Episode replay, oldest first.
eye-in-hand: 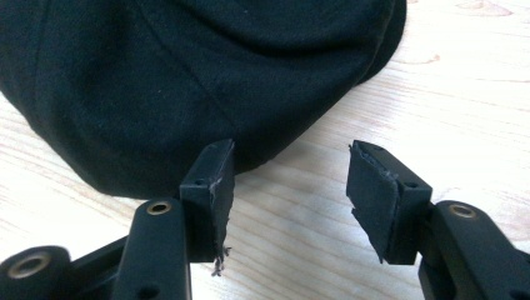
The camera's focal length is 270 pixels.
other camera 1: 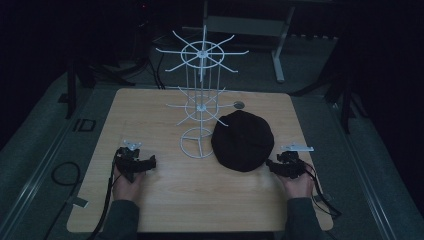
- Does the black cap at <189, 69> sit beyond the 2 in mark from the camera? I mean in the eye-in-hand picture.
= yes
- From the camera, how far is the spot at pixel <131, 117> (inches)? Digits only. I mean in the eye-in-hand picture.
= 4.4
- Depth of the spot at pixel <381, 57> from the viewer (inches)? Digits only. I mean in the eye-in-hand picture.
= 7.6
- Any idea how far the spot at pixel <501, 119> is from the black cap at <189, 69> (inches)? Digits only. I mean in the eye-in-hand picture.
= 7.8
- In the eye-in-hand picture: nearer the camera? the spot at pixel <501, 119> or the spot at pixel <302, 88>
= spot at pixel <302, 88>
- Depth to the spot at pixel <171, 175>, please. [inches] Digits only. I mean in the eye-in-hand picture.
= 4.3
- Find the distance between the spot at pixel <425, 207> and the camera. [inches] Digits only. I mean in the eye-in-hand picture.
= 2.8
